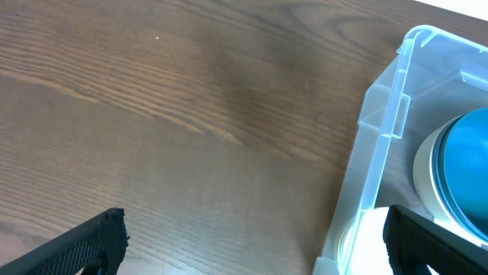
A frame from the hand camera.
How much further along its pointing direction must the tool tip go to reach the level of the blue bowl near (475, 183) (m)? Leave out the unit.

0.228

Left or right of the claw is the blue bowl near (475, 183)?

right

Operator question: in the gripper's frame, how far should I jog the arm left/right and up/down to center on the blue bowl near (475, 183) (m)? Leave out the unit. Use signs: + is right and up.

[0.313, -0.164]

